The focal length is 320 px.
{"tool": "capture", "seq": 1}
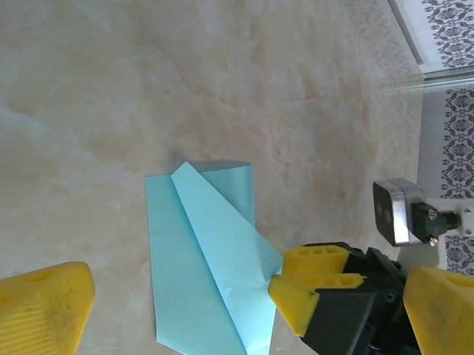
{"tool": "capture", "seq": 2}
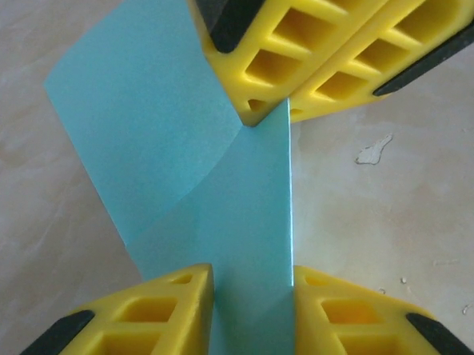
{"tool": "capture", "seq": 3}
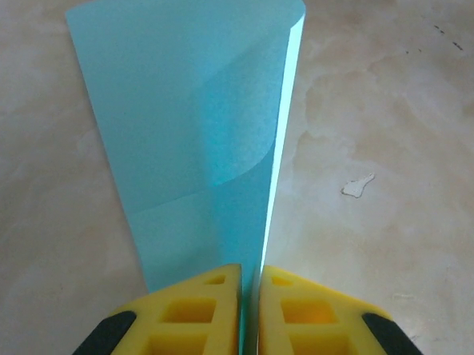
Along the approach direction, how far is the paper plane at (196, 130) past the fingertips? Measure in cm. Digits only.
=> 5.0
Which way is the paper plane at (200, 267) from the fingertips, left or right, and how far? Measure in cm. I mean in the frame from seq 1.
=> 3.3 to the left
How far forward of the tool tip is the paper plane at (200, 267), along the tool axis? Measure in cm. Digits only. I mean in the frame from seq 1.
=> 9.4
